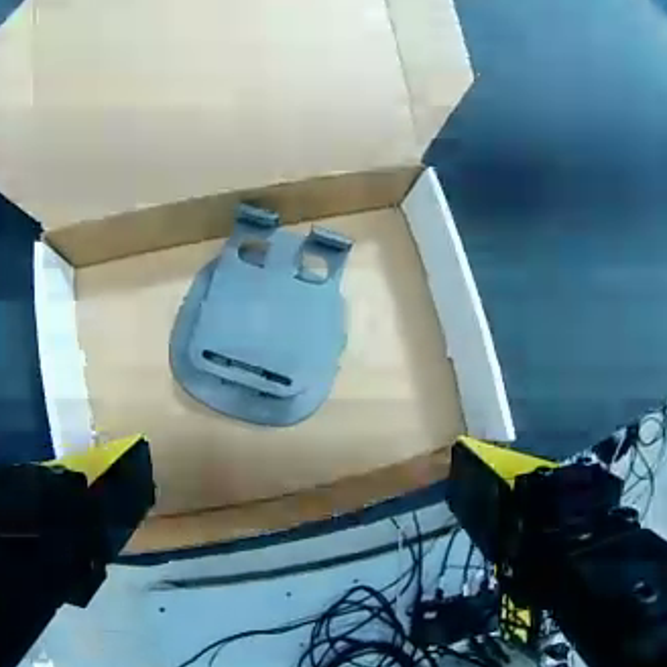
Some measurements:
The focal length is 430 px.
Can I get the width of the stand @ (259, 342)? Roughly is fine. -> 81 mm
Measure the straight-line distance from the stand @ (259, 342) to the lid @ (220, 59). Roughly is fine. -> 139 mm
